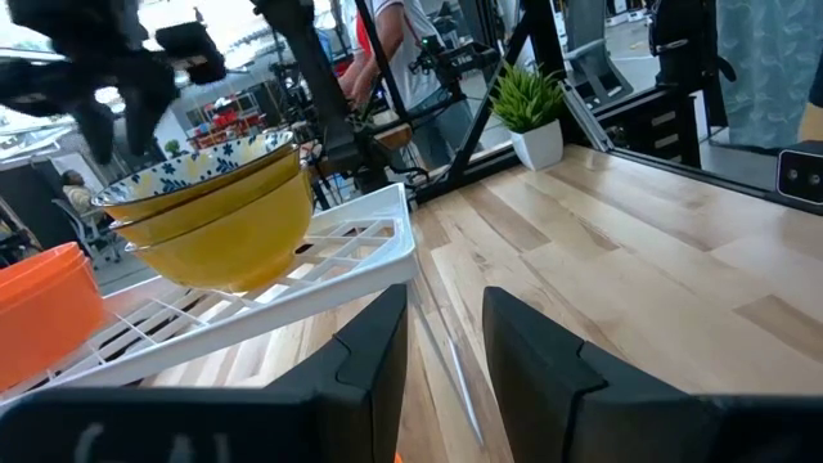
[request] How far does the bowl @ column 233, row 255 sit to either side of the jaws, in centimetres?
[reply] 12 centimetres to the left
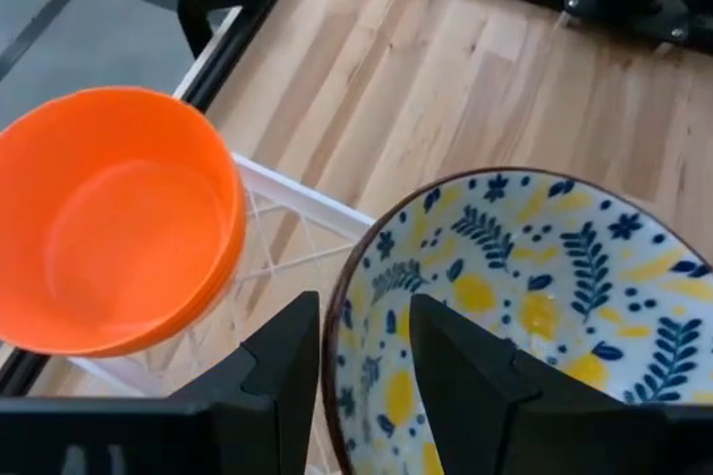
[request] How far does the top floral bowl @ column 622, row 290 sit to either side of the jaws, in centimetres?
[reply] 10 centimetres to the right
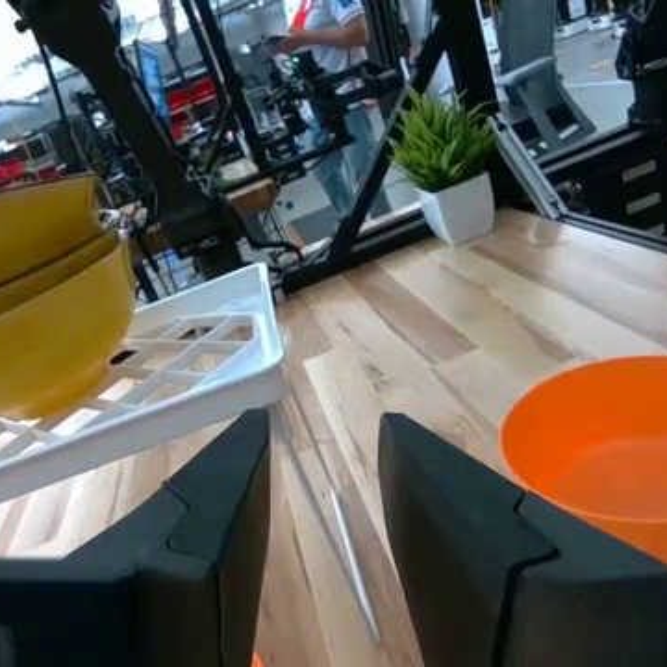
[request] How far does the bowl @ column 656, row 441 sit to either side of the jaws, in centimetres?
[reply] 19 centimetres to the right
